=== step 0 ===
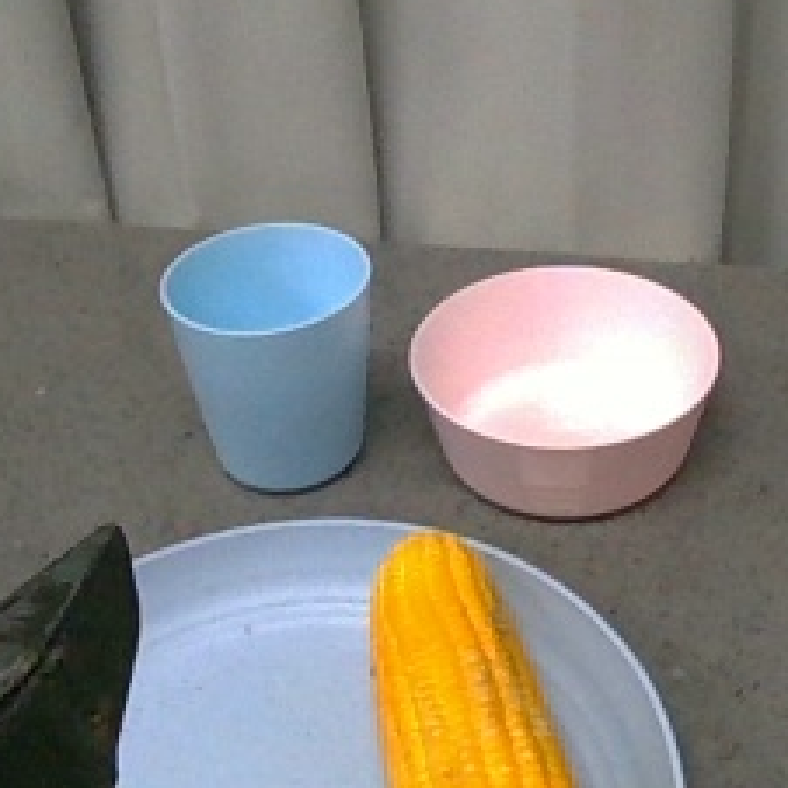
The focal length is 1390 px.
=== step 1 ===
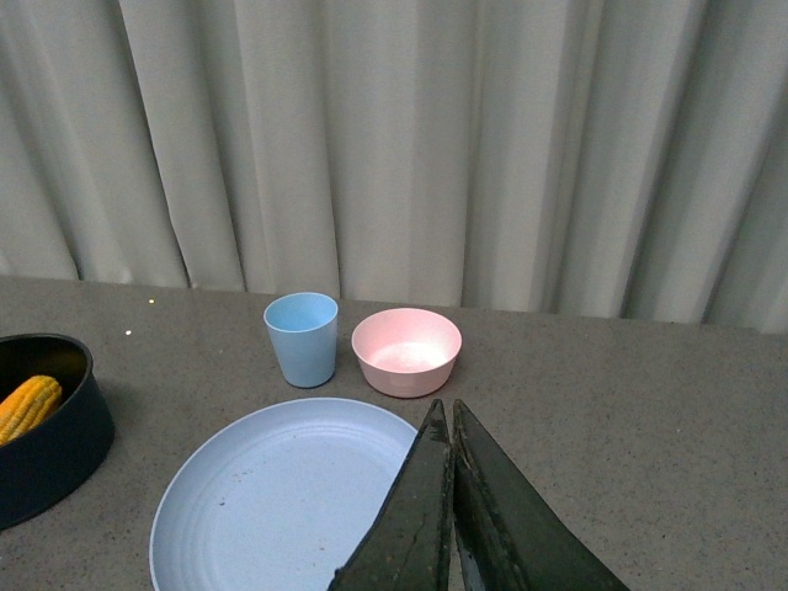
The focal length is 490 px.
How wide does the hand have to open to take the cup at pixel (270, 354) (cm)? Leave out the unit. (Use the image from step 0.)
7

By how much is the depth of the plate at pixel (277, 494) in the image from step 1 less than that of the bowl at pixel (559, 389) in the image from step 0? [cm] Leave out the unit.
17

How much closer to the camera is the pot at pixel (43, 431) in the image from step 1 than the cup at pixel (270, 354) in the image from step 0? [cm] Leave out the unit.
11

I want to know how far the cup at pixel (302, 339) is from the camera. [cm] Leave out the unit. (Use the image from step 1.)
49

